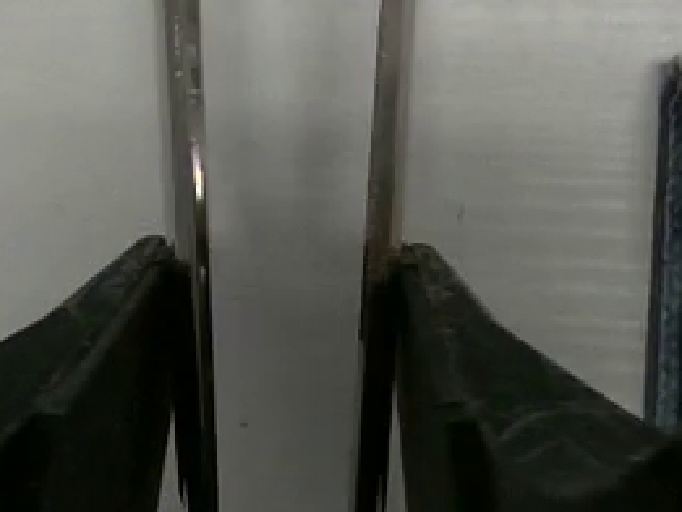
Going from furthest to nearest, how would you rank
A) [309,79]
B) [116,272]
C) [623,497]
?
[309,79], [116,272], [623,497]

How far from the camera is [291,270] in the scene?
0.173 metres

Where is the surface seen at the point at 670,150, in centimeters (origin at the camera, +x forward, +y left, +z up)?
(16.2, -5.2, 1.7)

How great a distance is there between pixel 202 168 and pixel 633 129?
0.070m

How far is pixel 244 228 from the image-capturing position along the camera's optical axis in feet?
0.565

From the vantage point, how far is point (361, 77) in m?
0.165

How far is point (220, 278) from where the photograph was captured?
174 mm

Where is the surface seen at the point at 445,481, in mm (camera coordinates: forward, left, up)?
(85, -8, -18)

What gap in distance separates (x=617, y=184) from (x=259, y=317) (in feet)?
0.206

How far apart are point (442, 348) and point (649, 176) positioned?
0.076 m

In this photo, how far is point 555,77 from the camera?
16.2 cm

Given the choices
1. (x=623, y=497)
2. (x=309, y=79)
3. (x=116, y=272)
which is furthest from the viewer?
(x=309, y=79)

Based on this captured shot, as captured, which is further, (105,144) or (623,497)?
(105,144)

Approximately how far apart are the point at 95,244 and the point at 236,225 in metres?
0.025

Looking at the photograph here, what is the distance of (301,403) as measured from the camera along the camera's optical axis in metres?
0.178

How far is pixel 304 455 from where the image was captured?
18.0 centimetres

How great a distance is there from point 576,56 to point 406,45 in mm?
27

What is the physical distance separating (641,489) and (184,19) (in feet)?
0.454

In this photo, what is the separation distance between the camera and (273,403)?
178 millimetres

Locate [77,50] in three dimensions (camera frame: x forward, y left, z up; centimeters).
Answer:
(16.8, 4.4, 3.4)

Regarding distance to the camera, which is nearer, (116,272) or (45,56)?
(116,272)

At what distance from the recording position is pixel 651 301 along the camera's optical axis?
169 mm
